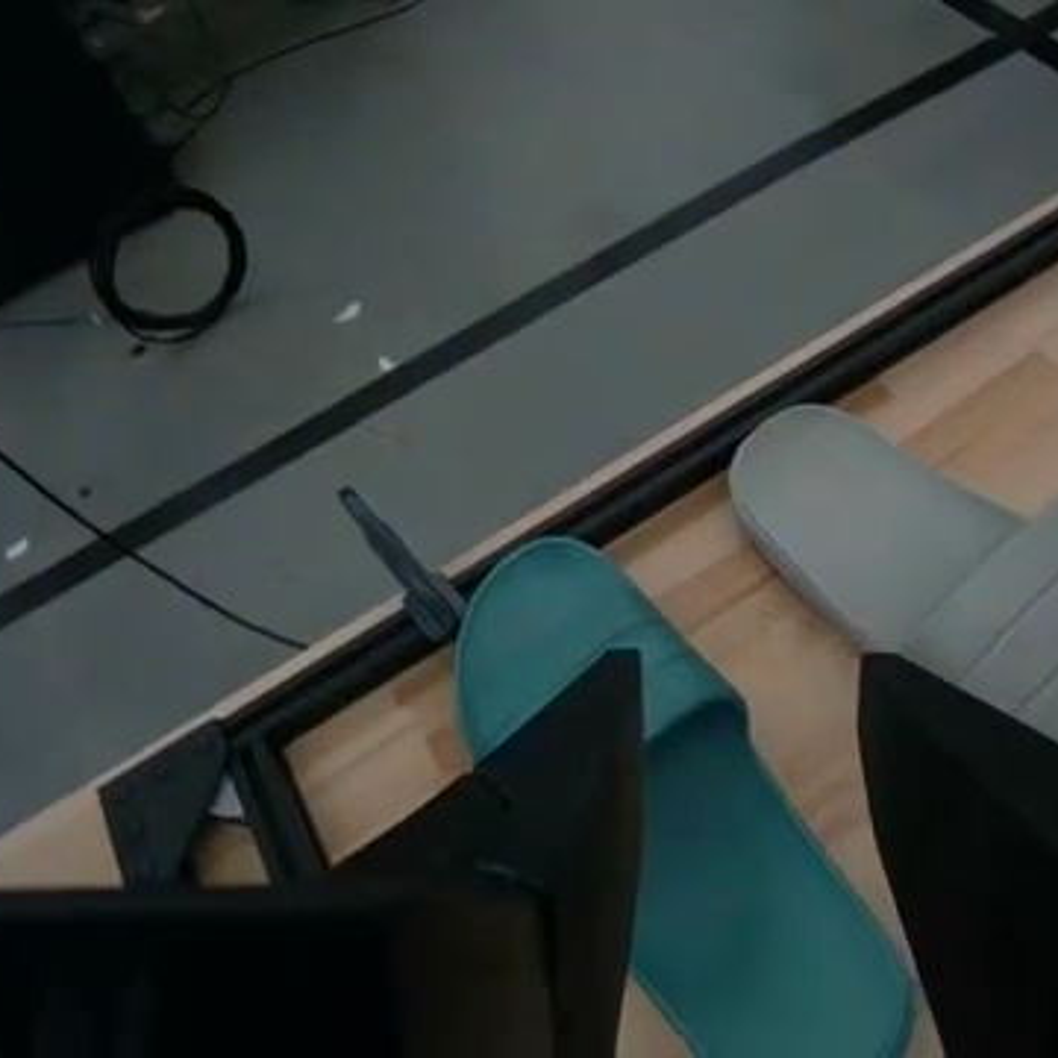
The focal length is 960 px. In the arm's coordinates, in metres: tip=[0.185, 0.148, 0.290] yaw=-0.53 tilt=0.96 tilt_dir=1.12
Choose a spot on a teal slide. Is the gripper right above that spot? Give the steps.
Teal slide: at (768, 968)
Going straight down, the gripper lands at: (791, 1047)
Offset right in the picture ≈ -0.006 m
Offset up in the picture ≈ 0.023 m
Picture right, in the arm's axes = (cos(yaw), sin(yaw)) = (cos(-0.53), sin(-0.53)) = (0.863, -0.506)
Picture up, in the arm's axes = (-sin(yaw), cos(yaw)) = (0.506, 0.863)
Move = offset right * picture right + offset up * picture up = -0.006 * (0.863, -0.506) + 0.023 * (0.506, 0.863) = (0.006, 0.023) m
New position = tip + move = (0.185, 0.148) + (0.006, 0.023) = (0.191, 0.171) m
Distance to move = sqrt(0.006^2 + 0.023^2) = 0.024 m
Lined up (within 0.02 m)? 0.024 >= 0.02, so no
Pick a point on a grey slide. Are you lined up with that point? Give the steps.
Grey slide: at (1009, 601)
Going straight down, the gripper lands at: (791, 1047)
Offset right in the picture ≈ 0.097 m
Offset up in the picture ≈ 0.146 m
Picture right, in the arm's axes = (cos(yaw), sin(yaw)) = (cos(-0.53), sin(-0.53)) = (0.863, -0.506)
Picture up, in the arm's axes = (-sin(yaw), cos(yaw)) = (0.506, 0.863)
Move = offset right * picture right + offset up * picture up = 0.097 * (0.863, -0.506) + 0.146 * (0.506, 0.863) = (0.158, 0.077) m
New position = tip + move = (0.185, 0.148) + (0.158, 0.077) = (0.343, 0.225) m
Distance to move = sqrt(0.158^2 + 0.077^2) = 0.176 m
Lined up (within 0.02 m)? 0.176 >= 0.02, so no
